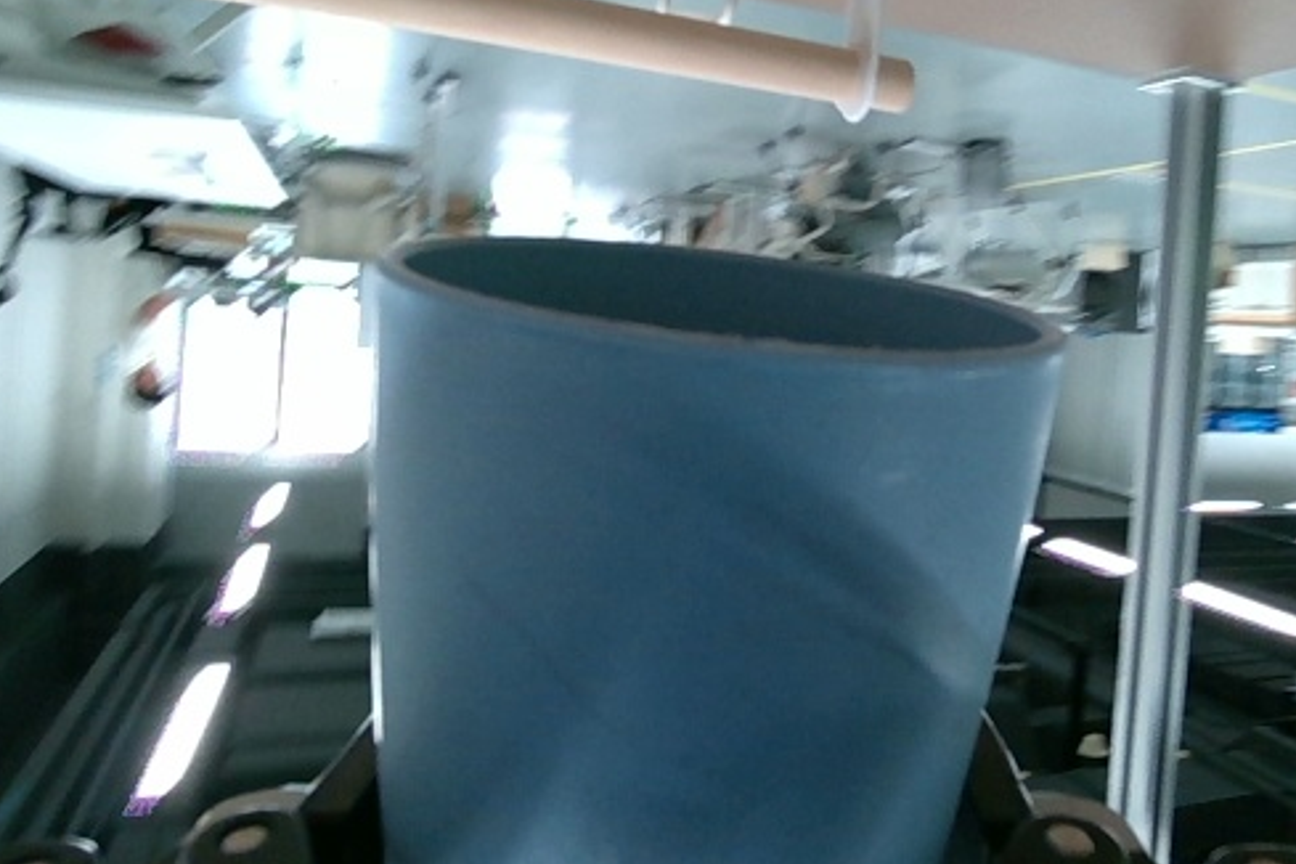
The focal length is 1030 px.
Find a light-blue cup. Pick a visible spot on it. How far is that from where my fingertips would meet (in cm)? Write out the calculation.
Where the fingertips would meet: pixel (688, 712), depth ≈ 16.4 cm
Light-blue cup: pixel (706, 496), depth ≈ 8.6 cm
Ahead = object depth - fingertip depth = 8.6 - 16.4 = -7.8 cm
Right of the fingertips ≈ 0.6 cm
Down from the fingertips ≈ -4.8 cm
Straight-line distance = √(ahead² + right² + down²) = √((-7.8)² + 0.6² + (-4.8)²) = 9.2 cm
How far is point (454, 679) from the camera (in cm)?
9.8
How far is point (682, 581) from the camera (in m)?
0.088
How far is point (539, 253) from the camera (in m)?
0.142
